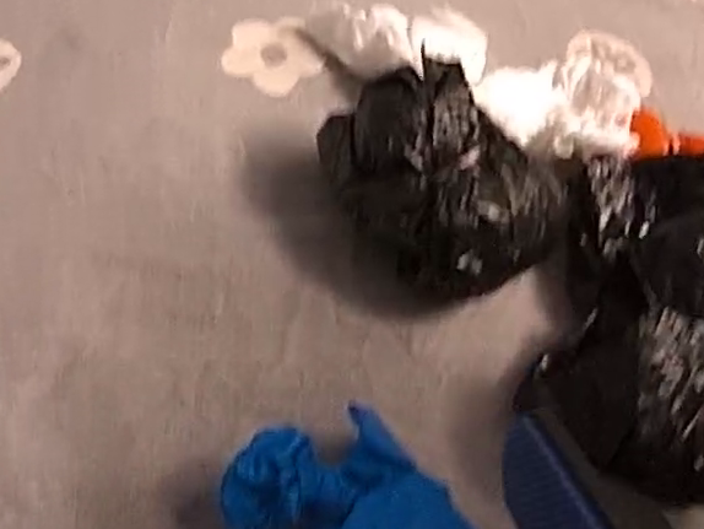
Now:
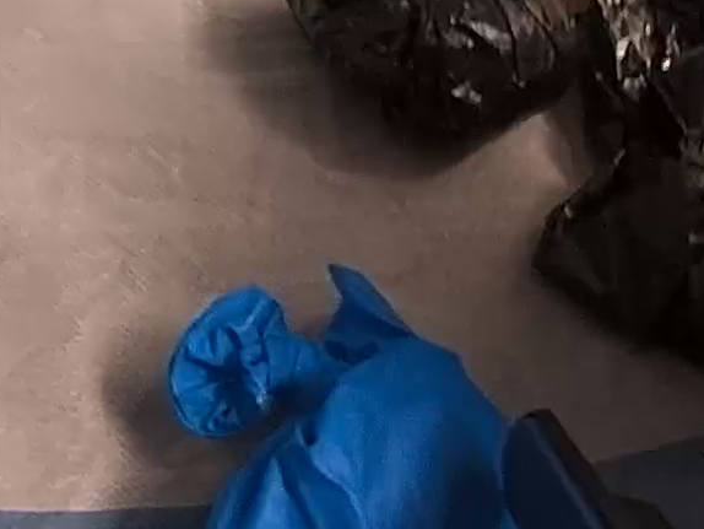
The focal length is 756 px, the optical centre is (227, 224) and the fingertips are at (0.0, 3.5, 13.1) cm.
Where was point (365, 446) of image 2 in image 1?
out of view
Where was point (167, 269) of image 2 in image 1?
[212, 393]
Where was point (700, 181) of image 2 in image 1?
[653, 355]
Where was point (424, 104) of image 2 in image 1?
[434, 270]
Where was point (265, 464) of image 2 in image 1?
out of view
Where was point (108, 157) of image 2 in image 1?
[160, 288]
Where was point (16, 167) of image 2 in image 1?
[79, 290]
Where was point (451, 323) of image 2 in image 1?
[444, 455]
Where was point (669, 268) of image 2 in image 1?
[622, 418]
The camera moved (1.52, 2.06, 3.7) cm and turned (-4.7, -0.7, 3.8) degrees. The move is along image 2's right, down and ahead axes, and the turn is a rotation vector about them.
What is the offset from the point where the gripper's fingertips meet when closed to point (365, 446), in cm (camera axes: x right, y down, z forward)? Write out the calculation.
In image 1: out of view, so can't triangulate
Depth by eye ≈ 11.5 cm
Right of the camera ≈ 2.2 cm
Down from the camera ≈ 3.5 cm
Offset = (right, down, depth) - fingertips = (2.2, 3.5, 11.5) - (0.0, 3.5, 13.1) = (2.2, 0.0, -1.6) cm
Between the fingers? maybe
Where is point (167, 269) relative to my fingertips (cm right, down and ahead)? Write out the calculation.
In image 1: (212, 393)
Lens distortion: small
With the camera's turn undone = (212, 393) rotated by (4.7, 0.7, -3.8) degrees = (230, 329)
Disparity in x = 230 - 167 = 63 px
Pixels from centre = 230 - 227 = 3 px
Depth = (focal length × move right - pixels from centre × move ahead) / disparity = (756 × 1.52 - 3 × 3.7) / 63 = (1149.12 - 11.1) / 63 = 1138.02 / 63 = 18.1 cm
Right of the camera = (x - centre x) × depth / focal length = (167 - 227) × 18.1 / 756 = -1.4 cm
Down from the camera = (y - centre y) × depth / focal length = (269 - 224) × 18.1 / 756 = 1.1 cm
Offset = (right, down, depth) - fingertips = (-1.4, 1.1, 18.1) - (0.0, 3.5, 13.1) = (-1.4, -2.4, 5.0) cm
Between the fingers? no
